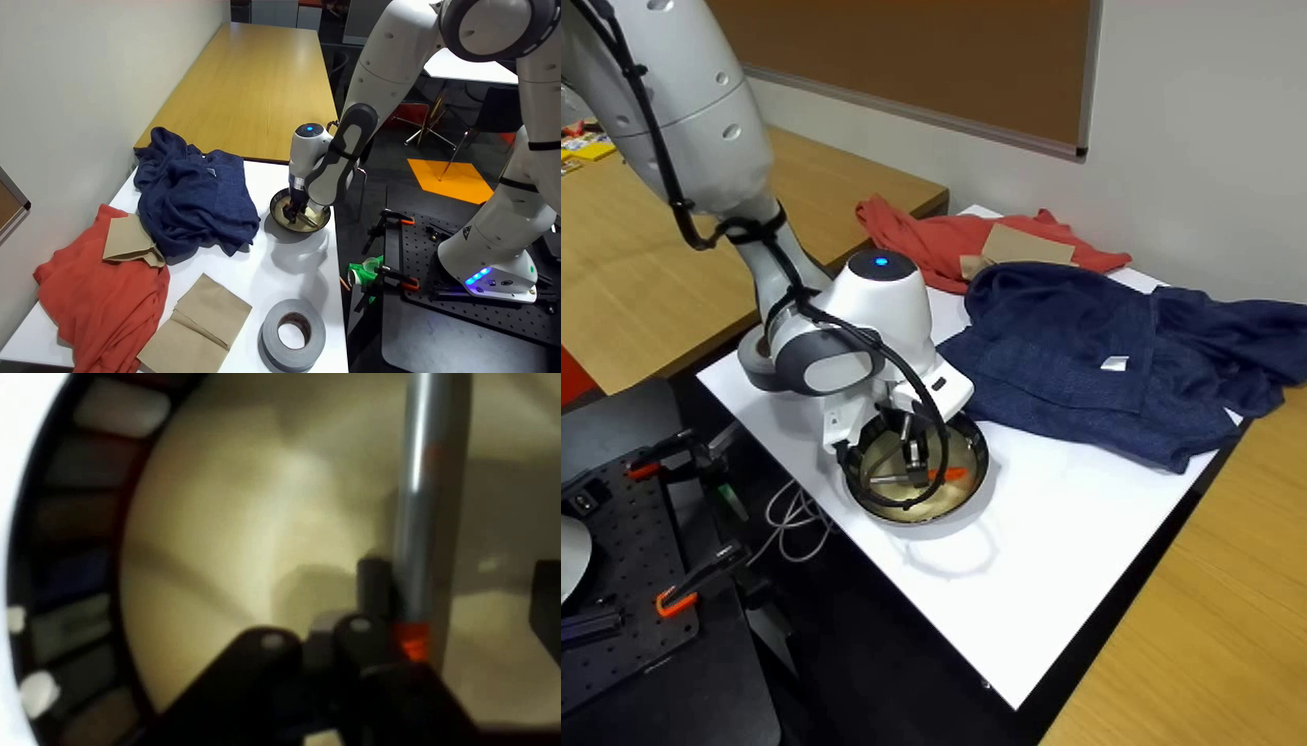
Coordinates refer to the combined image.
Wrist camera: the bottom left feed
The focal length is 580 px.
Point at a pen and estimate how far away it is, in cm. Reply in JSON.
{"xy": [425, 419], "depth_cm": 14.9}
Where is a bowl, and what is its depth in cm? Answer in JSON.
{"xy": [221, 490], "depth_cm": 16.3}
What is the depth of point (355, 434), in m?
0.16
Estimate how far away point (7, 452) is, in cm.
17.2
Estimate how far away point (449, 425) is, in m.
0.16
